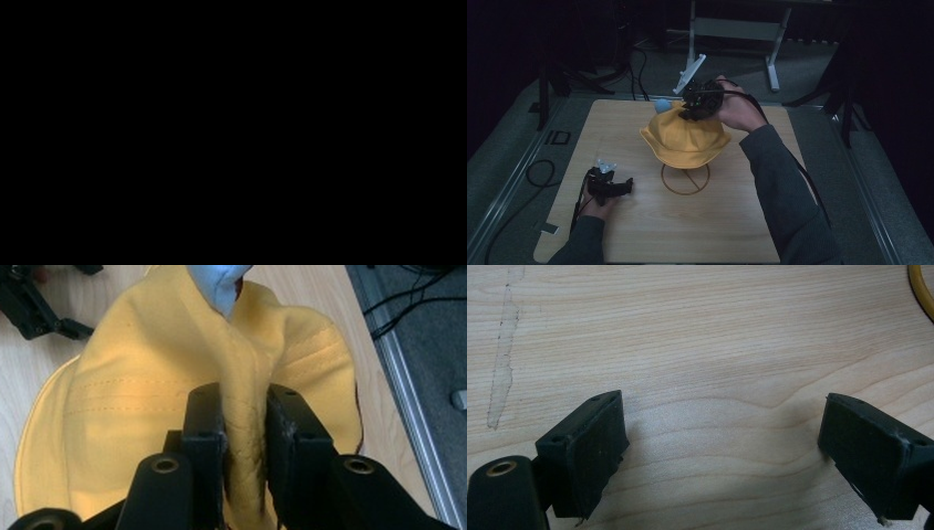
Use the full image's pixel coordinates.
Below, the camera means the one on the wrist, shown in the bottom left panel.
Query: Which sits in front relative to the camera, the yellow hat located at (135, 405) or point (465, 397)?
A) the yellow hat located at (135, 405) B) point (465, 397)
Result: A
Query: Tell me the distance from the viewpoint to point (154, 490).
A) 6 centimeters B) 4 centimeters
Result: A
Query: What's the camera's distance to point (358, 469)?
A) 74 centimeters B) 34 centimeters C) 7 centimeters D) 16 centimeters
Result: C
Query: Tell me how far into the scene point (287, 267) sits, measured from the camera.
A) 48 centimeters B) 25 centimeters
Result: A
